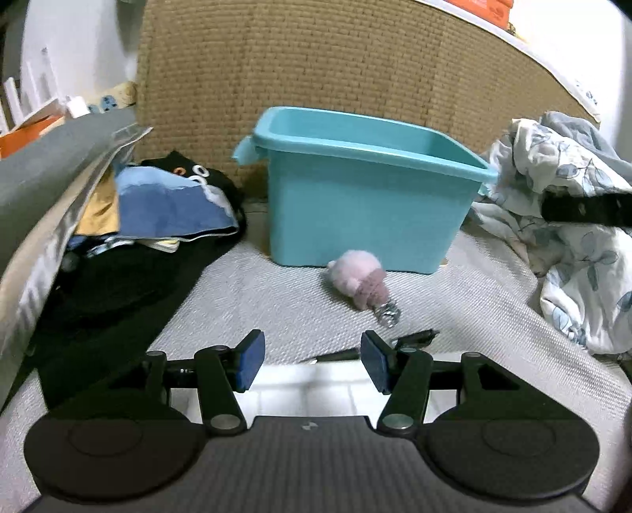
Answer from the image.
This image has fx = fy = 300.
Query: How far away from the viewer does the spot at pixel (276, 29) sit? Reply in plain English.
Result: It's 14.4 inches away.
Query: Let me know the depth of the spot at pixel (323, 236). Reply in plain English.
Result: 12.3 inches from the camera.
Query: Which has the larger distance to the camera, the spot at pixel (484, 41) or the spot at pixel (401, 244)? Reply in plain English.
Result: My answer is the spot at pixel (484, 41).
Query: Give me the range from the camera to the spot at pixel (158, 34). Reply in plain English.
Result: The spot at pixel (158, 34) sits about 13.1 inches away.
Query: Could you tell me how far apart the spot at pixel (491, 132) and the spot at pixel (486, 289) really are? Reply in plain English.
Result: Estimated: 14.6 inches.
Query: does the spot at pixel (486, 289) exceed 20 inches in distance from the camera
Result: nope
